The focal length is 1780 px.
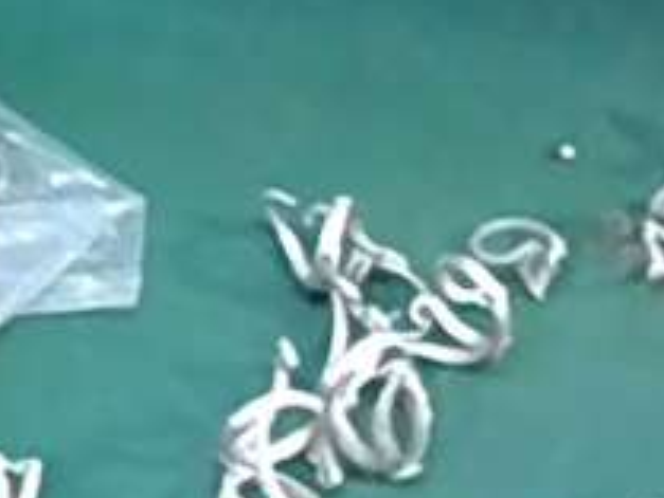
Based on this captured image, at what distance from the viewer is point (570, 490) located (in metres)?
0.36

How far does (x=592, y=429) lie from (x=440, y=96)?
0.327 ft

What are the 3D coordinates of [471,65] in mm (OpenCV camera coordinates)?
(34, -45, 440)

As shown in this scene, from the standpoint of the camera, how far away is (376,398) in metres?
0.36

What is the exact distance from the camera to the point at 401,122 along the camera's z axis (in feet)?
1.40

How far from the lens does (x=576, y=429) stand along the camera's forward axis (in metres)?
0.37

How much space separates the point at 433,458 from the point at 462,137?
0.09 metres

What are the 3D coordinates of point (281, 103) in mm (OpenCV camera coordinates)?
(-12, -35, 428)

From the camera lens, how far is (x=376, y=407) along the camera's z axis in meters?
0.36

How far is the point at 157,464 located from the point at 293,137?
0.320ft

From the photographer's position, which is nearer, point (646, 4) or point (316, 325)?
point (316, 325)

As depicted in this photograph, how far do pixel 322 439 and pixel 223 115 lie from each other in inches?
3.98

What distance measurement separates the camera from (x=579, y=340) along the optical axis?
0.39 meters

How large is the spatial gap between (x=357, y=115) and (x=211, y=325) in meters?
0.07

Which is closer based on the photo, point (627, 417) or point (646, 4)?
point (627, 417)

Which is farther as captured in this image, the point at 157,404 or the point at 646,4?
the point at 646,4

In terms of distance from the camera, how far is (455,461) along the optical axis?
0.36 m

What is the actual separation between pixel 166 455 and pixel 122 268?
49 mm

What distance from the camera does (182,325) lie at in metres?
0.38

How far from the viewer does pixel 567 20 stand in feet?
1.49

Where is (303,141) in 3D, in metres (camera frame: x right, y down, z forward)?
(-0.007, -0.025, 0.420)
